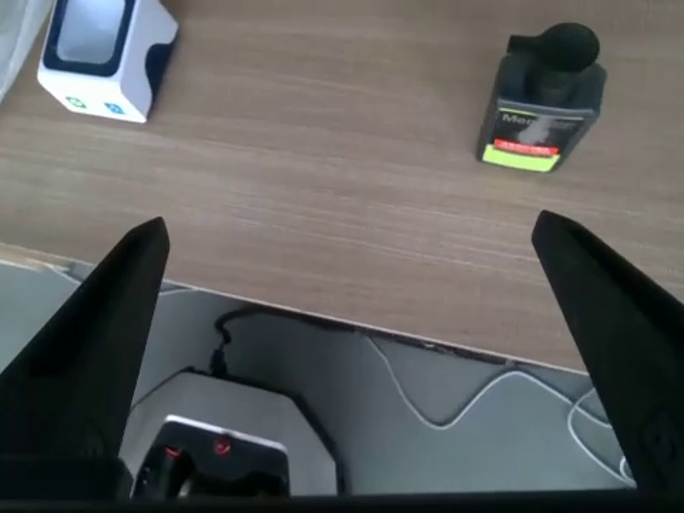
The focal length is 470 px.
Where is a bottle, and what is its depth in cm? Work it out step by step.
Pixel: (547, 90)
Endpoints: (494, 82), (599, 112)
Size in pixels = √((599 − 494)² + (112 − 82)²) = 109 px
True size ≈ 6.1 cm
Depth = focal length × true size ÷ size in pixels = 470 × 6.1 ÷ 109 = 26.3 cm
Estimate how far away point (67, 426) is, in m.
0.072
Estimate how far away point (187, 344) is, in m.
1.130
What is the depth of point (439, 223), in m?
0.374
